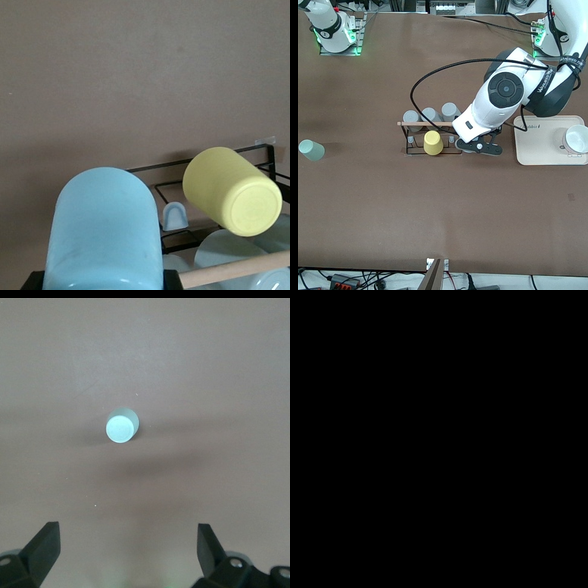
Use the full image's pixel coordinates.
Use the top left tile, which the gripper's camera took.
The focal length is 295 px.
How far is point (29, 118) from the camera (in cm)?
36.8
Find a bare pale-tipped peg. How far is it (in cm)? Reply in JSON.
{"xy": [174, 215], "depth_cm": 25.1}
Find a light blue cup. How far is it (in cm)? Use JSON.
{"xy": [102, 271], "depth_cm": 11.9}
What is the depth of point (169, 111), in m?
0.387
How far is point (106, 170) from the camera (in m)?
0.189
